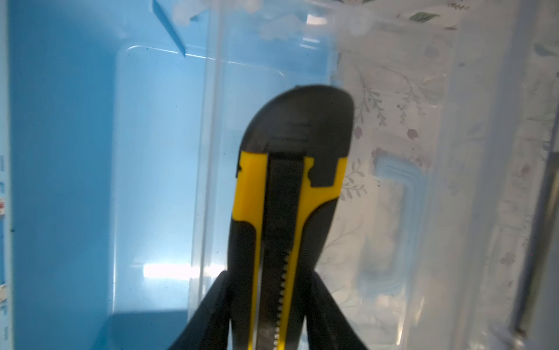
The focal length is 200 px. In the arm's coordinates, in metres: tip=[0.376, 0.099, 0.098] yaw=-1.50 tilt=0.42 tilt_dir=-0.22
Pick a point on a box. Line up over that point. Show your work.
Box: at (60, 152)
Spot straight below the gripper: (267, 282)
Offset right in the image ≈ -0.115 m
Offset up in the image ≈ 0.059 m
Image right, in the arm's axes = (cos(yaw), sin(yaw)) = (cos(-1.50), sin(-1.50)) = (0.071, -0.997)
Image up, in the arm's axes = (-sin(yaw), cos(yaw)) = (0.997, 0.071)
Move = offset right × image right + offset up × image up = -0.115 × (0.071, -0.997) + 0.059 × (0.997, 0.071) = (0.051, 0.119) m
Goal = tip + move = (0.376, 0.099) + (0.051, 0.119) = (0.427, 0.218) m
Distance to move = √(0.051² + 0.119²) = 0.129 m
Lined up before the move (within 0.02 m)? 0.129 ≥ 0.02, so no
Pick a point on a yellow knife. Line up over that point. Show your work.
Yellow knife: at (290, 187)
Spot straight below the gripper: (267, 282)
Offset right in the image ≈ 0.004 m
Offset up in the image ≈ 0.047 m
Image right, in the arm's axes = (cos(yaw), sin(yaw)) = (cos(-1.50), sin(-1.50)) = (0.071, -0.997)
Image up, in the arm's axes = (-sin(yaw), cos(yaw)) = (0.997, 0.071)
Move = offset right × image right + offset up × image up = 0.004 × (0.071, -0.997) + 0.047 × (0.997, 0.071) = (0.047, -0.001) m
Goal = tip + move = (0.376, 0.099) + (0.047, -0.001) = (0.423, 0.098) m
Distance to move = √(0.047² + (-0.001)²) = 0.047 m
Lined up before the move (within 0.02 m)? 0.047 ≥ 0.02, so no
